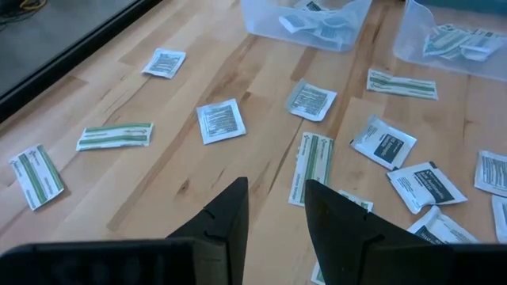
Using the camera's axis convention (x right, y down, z forward), give the vector in centimeters that goes from the gripper's fingertips to the small white packet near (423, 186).
Answer:
(15.8, 2.3, 14.5)
